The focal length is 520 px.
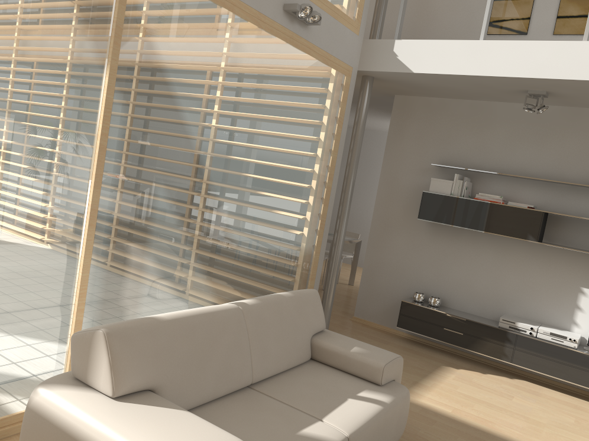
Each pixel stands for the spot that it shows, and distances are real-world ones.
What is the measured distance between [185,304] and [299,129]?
1.77 meters

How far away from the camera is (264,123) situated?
4.05 m

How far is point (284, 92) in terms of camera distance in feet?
13.8

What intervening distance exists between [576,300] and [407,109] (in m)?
2.67

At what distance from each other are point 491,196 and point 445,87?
118cm

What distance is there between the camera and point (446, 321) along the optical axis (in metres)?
5.40

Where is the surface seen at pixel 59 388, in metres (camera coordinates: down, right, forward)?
(0.70, -0.98, 2.18)

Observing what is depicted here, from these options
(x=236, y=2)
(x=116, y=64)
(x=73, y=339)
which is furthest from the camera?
(x=236, y=2)

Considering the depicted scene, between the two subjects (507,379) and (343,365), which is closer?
(343,365)

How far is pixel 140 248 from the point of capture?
325 cm

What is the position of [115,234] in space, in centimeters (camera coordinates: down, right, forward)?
(8, -105, 307)

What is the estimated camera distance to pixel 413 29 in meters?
5.96

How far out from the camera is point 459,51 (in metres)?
4.58

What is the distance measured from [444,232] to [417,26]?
235cm

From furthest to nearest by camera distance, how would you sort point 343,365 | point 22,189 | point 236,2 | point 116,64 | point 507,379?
point 507,379 > point 236,2 > point 343,365 > point 116,64 > point 22,189

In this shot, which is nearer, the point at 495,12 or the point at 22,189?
the point at 22,189

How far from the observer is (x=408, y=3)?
599 cm

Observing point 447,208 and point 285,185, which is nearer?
point 285,185

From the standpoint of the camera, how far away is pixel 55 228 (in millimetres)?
2773

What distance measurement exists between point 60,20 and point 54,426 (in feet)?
6.17

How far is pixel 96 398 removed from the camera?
6.99ft

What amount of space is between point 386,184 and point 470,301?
1608 millimetres

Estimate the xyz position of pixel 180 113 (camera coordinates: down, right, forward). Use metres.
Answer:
(-0.68, -0.72, 3.32)
